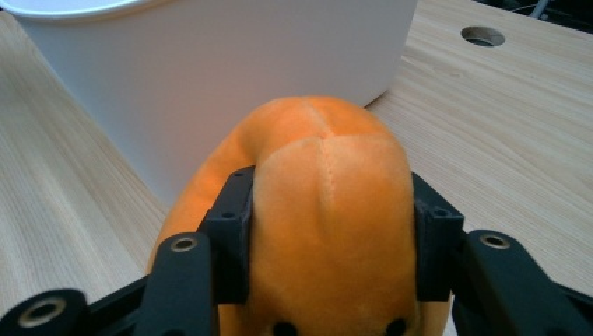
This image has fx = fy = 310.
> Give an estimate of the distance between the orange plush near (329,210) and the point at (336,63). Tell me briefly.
Around 15.7 centimeters, point to point.
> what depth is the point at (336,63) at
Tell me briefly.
About 20.5 centimeters.
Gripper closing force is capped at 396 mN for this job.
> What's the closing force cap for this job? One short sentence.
The closing force is capped at 396 mN.
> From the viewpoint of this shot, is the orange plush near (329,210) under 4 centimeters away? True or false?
false
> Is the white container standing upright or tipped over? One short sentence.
The white container is standing upright.
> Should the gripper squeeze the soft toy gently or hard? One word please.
Gently
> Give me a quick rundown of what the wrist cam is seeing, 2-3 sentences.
An orange plush toy with small black eyes sits between two black gripper fingers. Behind it is a white container on a light wood-grain table. There's a round hole in the tabletop at the upper right.
